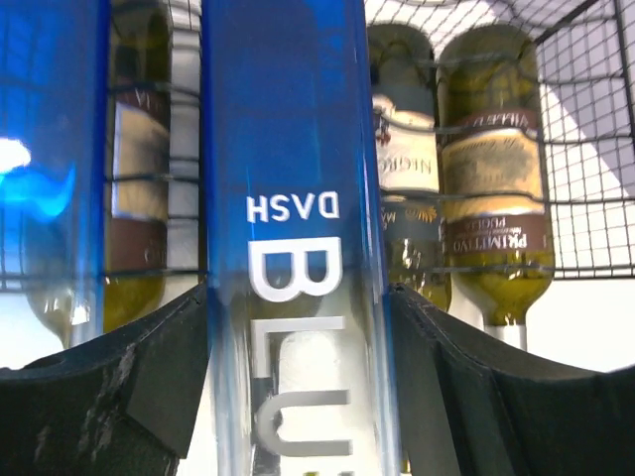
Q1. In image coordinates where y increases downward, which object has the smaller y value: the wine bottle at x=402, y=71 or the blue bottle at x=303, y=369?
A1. The wine bottle.

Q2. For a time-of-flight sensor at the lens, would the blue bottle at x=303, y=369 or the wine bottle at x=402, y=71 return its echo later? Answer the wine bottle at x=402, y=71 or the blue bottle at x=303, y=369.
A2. The wine bottle.

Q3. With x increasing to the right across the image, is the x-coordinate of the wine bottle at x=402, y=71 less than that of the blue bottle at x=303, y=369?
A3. No.

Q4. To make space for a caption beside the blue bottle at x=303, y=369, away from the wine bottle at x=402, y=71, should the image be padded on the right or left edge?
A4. Left.

